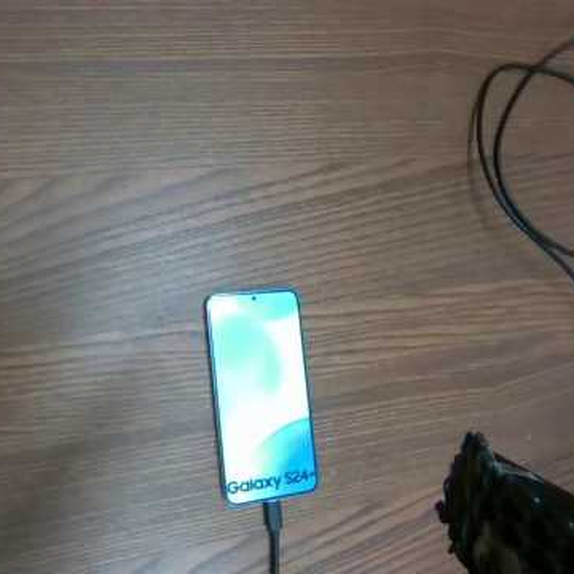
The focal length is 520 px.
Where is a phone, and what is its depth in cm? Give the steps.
Position in the image: (255, 342)
Edge pixels: (252, 292), (271, 498)
Apparent size = √((271 − 252)² + (498 − 292)²) = 207 px
Physical size ≈ 15.6 cm
Distance from the camera = focal length × physical size / apparent size = 520 × 15.6 / 207 = 39.2 cm
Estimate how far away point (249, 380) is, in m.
0.40
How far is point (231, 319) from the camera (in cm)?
39.6
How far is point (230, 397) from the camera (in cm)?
39.0
